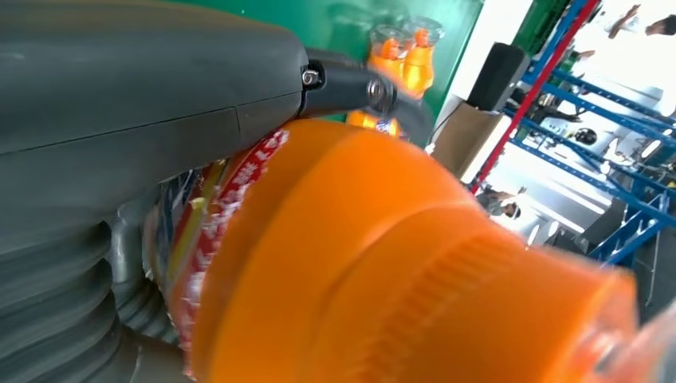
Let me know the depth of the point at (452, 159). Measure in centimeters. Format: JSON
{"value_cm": 107.1}
